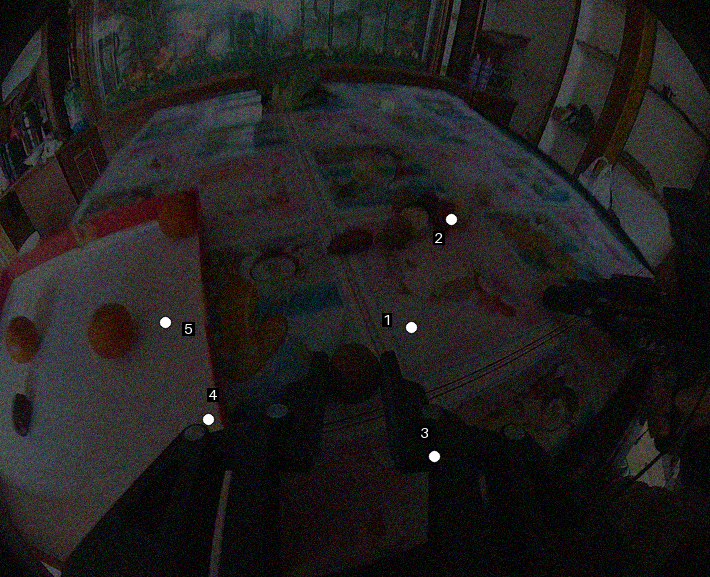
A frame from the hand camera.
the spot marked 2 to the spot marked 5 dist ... 22.2 cm
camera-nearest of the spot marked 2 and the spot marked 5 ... The spot marked 5
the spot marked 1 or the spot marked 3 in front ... The spot marked 3
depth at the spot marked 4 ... 10.9 cm
